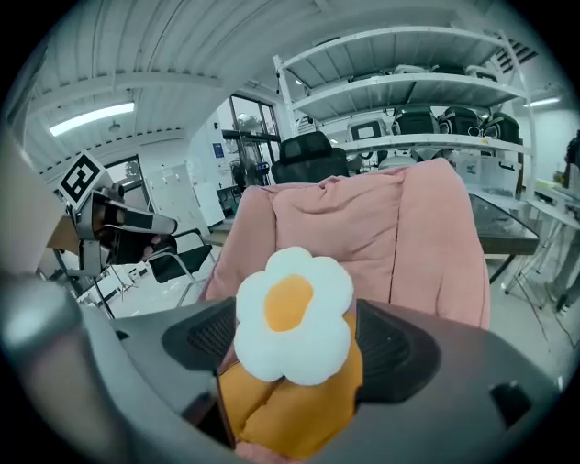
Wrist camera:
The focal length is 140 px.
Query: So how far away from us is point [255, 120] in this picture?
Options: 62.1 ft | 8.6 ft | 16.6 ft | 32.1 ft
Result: 16.6 ft
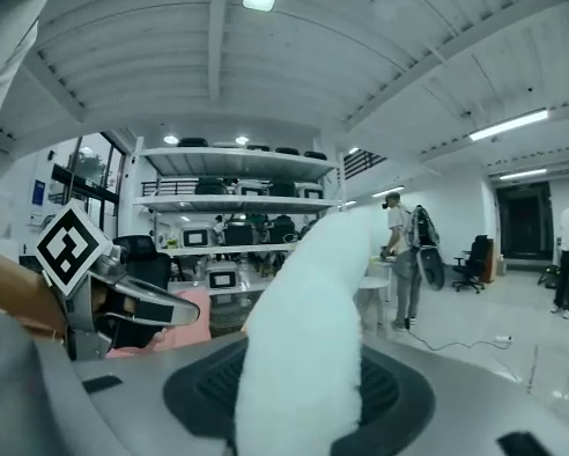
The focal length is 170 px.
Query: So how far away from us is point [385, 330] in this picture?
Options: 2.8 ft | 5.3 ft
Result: 5.3 ft
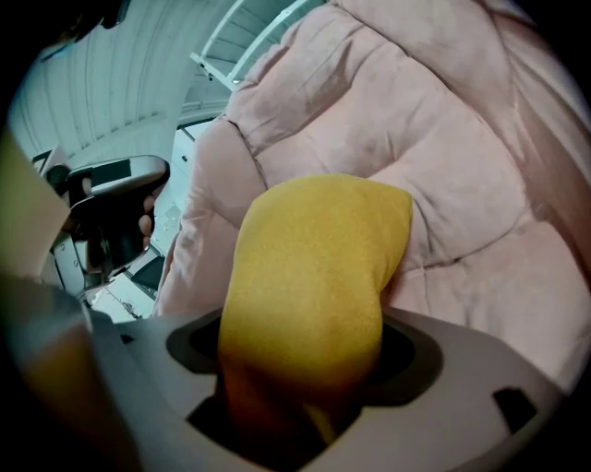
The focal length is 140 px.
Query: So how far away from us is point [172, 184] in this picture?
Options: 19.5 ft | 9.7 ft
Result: 9.7 ft
